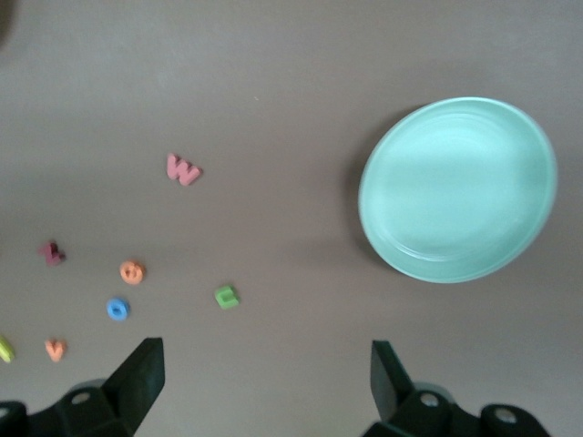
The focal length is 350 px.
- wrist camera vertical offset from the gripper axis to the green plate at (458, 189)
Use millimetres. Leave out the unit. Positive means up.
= 67
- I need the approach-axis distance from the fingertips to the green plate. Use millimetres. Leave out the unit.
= 228
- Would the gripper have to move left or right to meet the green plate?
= right
